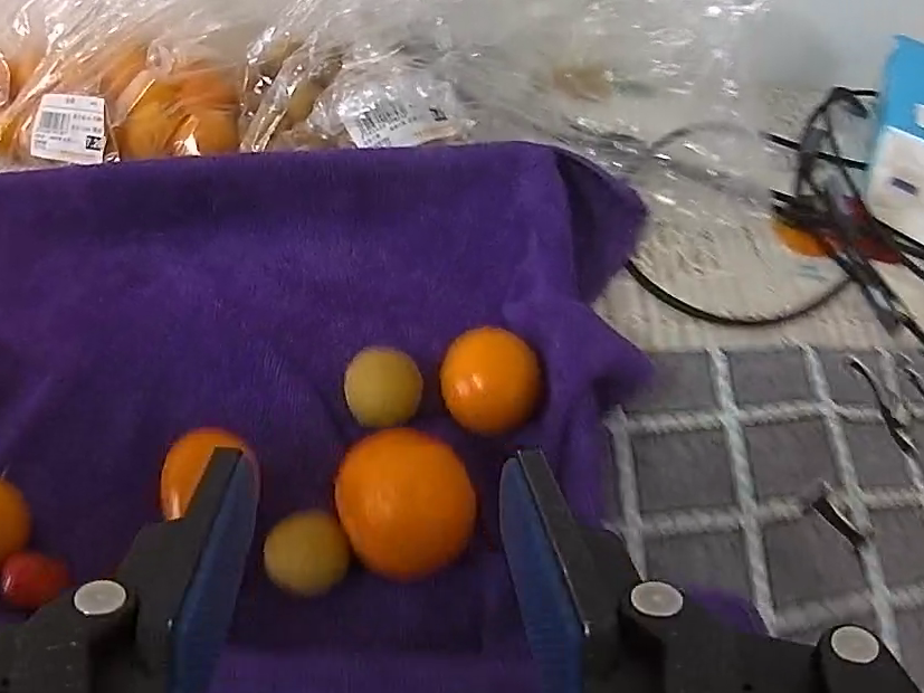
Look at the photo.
> What's the distance from my viewpoint to the purple towel? A rough figure will do. Tell me briefly.
Close to 28cm.
> Verify: width of the oval orange fruit near [403, 493] > 2.2cm?
yep
> How much is the distance from the oval orange fruit near [403, 493] to the purple towel near [130, 302]? A rough figure will do. Tell me briefly.
16cm
> Estimate depth: the oval orange fruit near [403, 493]. A rough figure will do. Tell me briefly.
It's 19cm away.
